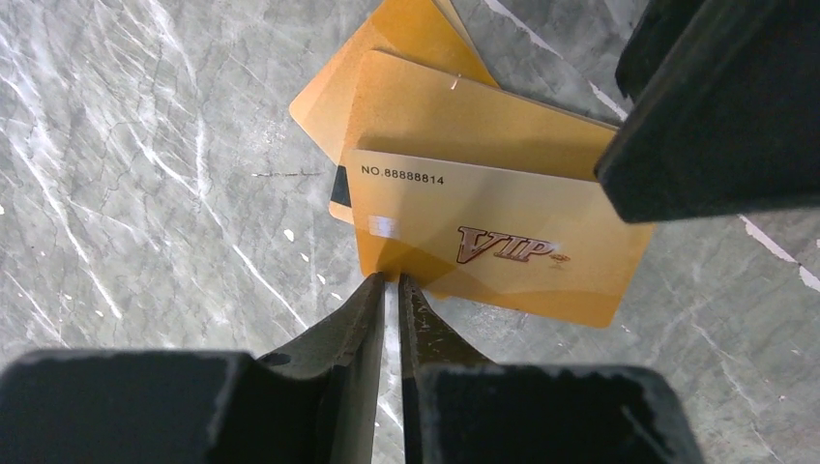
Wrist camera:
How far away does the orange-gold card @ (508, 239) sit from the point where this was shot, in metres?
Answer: 0.133 m
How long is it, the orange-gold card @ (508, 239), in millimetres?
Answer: 93 mm
